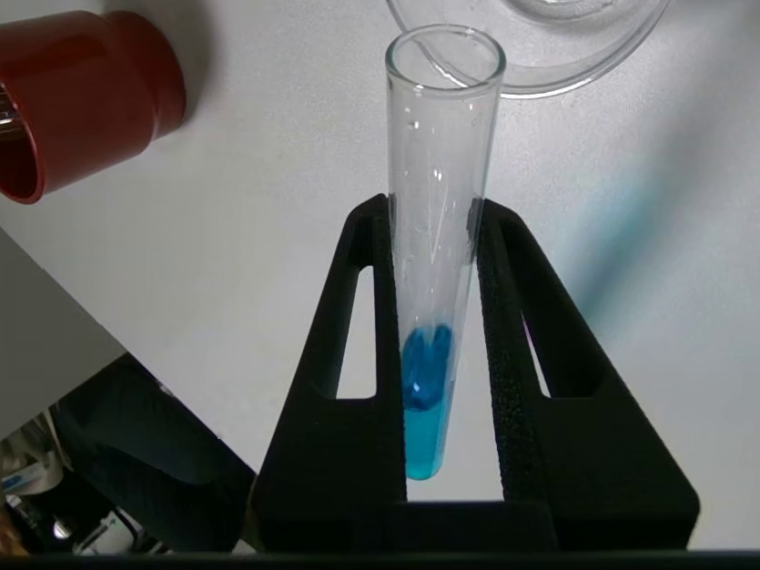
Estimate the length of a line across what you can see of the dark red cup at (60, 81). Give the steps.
True span: about 7.5 cm
Endpoints: (32, 19), (100, 170)
Span in the image = sqrt((100 - 32)^2 + (170 - 19)^2) = 166 px
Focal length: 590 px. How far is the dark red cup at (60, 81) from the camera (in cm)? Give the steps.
Depth = focal length * true span / span in the image = 590 * 7.5 / 166 = 26.7 cm
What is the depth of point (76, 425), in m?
1.232
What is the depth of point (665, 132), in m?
0.196
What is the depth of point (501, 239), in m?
0.118
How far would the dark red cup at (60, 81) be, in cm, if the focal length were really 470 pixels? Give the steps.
Depth = focal length * true span / span in the image = 470 * 7.5 / 166 = 21.2 cm
